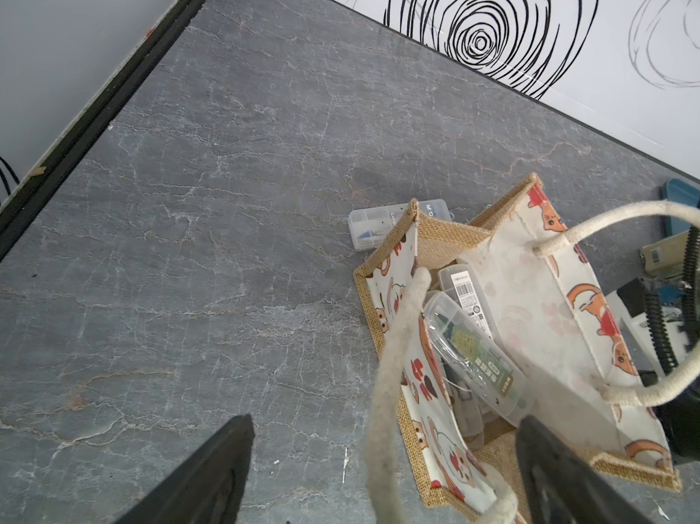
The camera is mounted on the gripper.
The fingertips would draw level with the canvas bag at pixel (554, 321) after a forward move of 16cm.
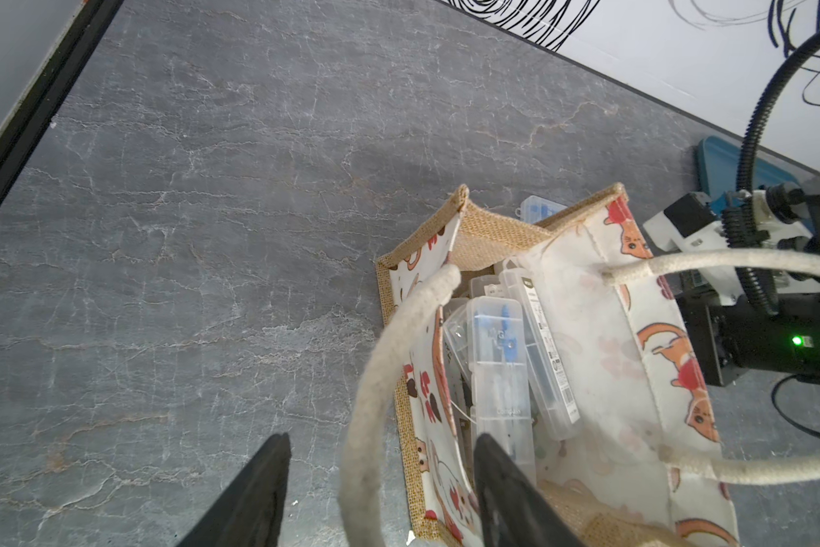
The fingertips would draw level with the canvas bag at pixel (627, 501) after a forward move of 6cm.
